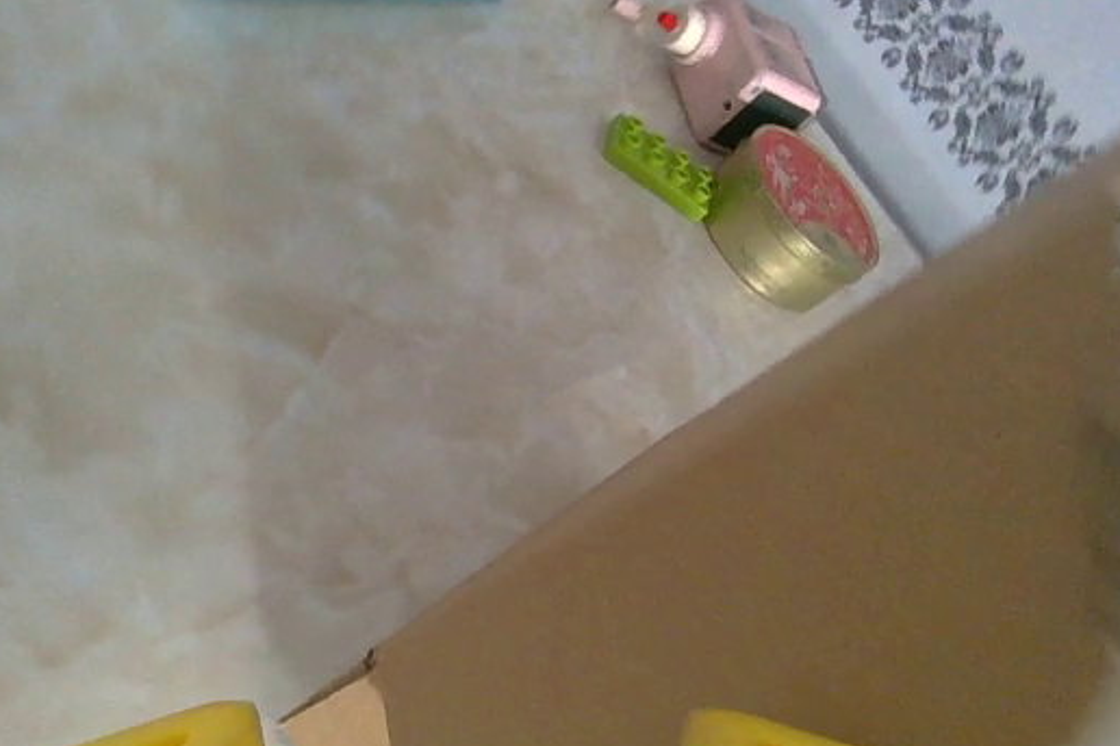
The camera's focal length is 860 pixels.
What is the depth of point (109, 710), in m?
0.20
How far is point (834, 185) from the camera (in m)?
0.47
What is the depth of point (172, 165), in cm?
28.5
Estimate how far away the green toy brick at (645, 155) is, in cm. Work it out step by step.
Physical size ≈ 6.4 cm
Edges: (608, 129), (709, 201)
Size in the image = √((709 - 608)² + (201 - 129)²) = 124 px
Depth = focal length × physical size / size in the image = 860 × 6.4 / 124 = 44.4 cm
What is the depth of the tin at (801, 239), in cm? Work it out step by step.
Physical size ≈ 9.2 cm
Edges: (734, 150), (838, 289)
Size in the image = √((838 - 734)² + (289 - 150)²) = 174 px
Depth = focal length × physical size / size in the image = 860 × 9.2 / 174 = 45.5 cm
